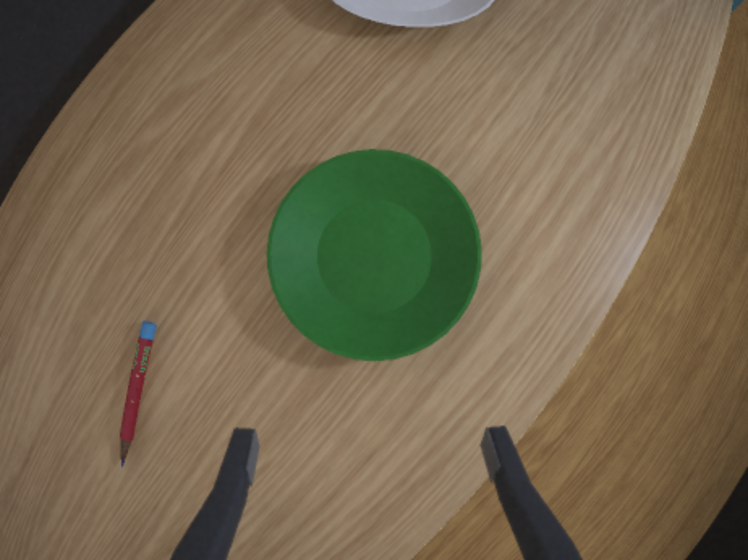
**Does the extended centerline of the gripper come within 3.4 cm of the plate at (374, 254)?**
Yep

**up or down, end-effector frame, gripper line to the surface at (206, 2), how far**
Up: 20.3 cm

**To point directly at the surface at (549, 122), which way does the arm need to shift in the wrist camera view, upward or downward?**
Up

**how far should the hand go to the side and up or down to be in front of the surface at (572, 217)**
Right: 16.8 cm; up: 2.0 cm

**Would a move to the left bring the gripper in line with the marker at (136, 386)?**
Yep

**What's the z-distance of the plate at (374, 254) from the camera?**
29.4 cm

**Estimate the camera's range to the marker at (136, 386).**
30.0 cm

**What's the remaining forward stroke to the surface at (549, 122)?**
23.3 cm

